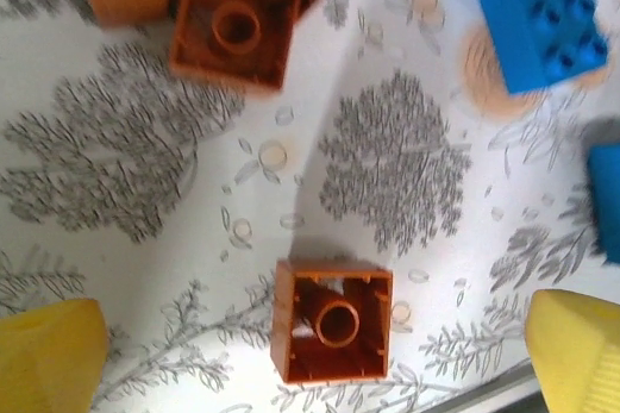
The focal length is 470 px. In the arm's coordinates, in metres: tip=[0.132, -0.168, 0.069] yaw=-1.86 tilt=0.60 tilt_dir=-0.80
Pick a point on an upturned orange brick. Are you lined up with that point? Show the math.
Upturned orange brick: at (332, 320)
Going straight down, the gripper lands at: (257, 266)
Gap right in the image: about 0.020 m
Gap up in the image: about -0.016 m
Image right, in the arm's axes = (cos(yaw), sin(yaw)) = (cos(-1.86), sin(-1.86)) = (-0.285, -0.958)
Image up, in the arm's axes = (-sin(yaw), cos(yaw)) = (0.958, -0.285)
Move = gap right * image right + gap up * image up = 0.020 * (-0.285, -0.958) + (-0.016) * (0.958, -0.285) = (-0.021, -0.015) m
Target = tip + move = (0.132, -0.168) + (-0.021, -0.015) = (0.111, -0.183) m
Distance to move = sqrt((-0.021)^2 + (-0.015)^2) = 0.026 m
Lined up (within 0.02 m)? 0.026 >= 0.02, so no
